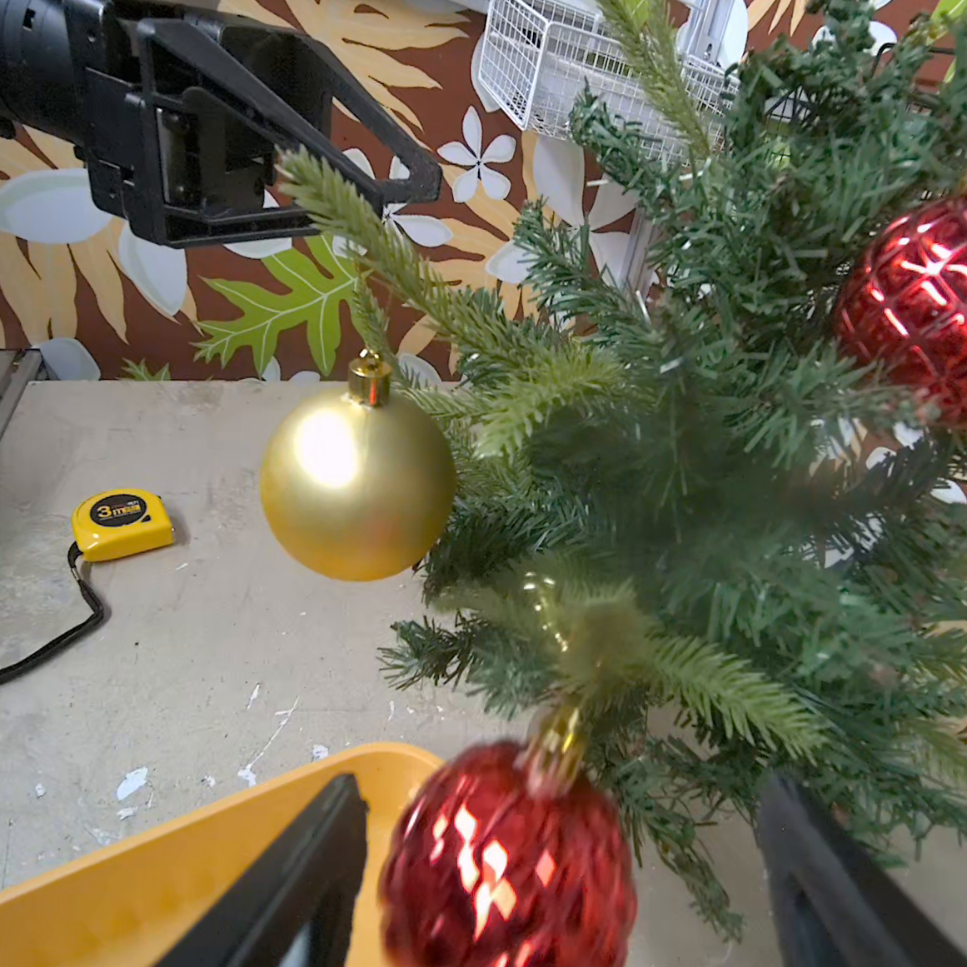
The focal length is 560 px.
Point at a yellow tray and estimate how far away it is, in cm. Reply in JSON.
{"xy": [89, 922], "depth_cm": 24.4}
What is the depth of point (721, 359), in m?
0.199
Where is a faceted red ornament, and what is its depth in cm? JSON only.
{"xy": [505, 874], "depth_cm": 9.3}
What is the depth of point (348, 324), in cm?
73.2
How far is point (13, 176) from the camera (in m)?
0.517
